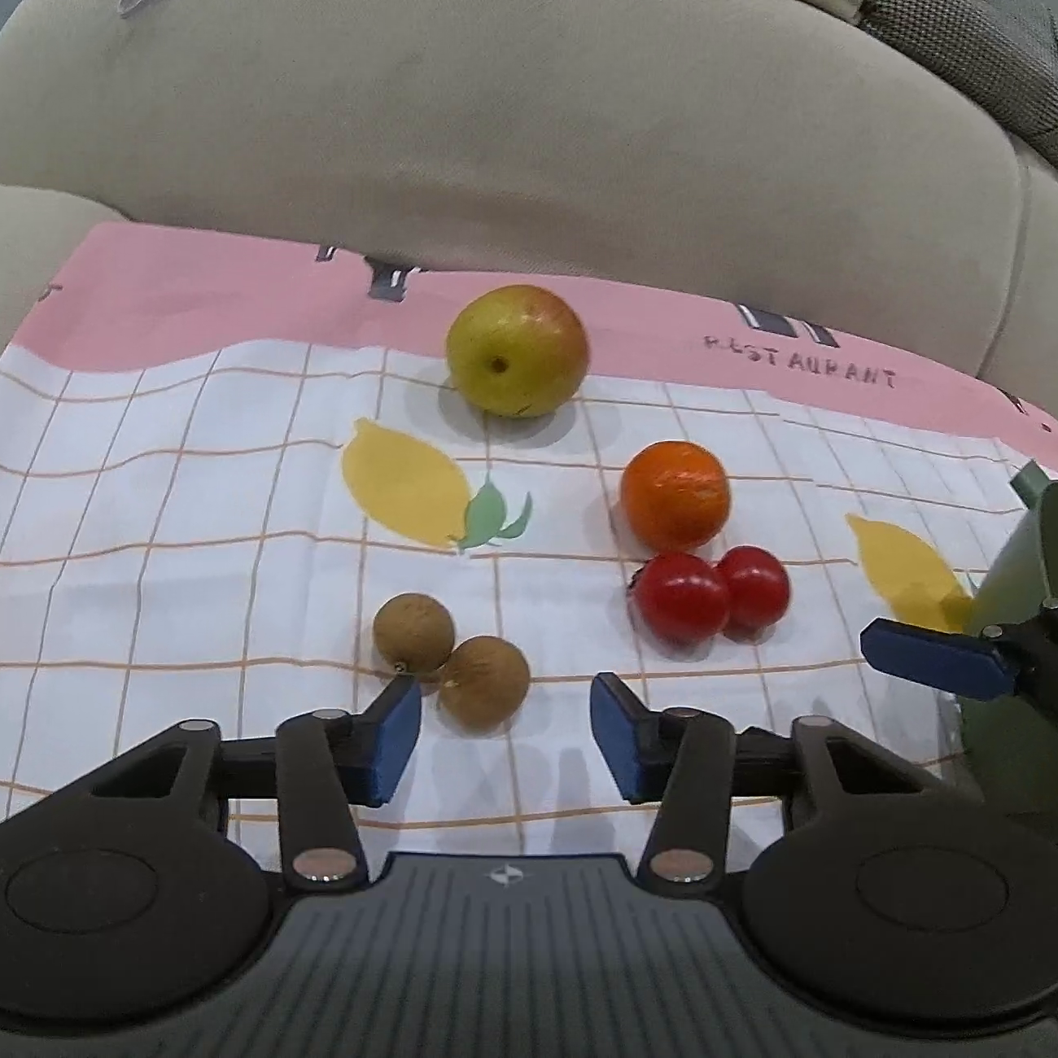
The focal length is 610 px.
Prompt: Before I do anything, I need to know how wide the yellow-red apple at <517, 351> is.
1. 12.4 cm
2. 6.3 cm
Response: 2.

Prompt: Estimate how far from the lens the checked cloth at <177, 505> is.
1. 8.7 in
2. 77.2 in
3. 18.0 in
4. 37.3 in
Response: 1.

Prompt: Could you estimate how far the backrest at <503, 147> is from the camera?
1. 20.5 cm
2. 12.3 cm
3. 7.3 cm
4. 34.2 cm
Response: 4.

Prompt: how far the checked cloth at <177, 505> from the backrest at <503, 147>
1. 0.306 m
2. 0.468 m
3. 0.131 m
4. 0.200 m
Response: 1.

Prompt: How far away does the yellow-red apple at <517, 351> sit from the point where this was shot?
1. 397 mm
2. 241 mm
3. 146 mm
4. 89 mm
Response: 2.

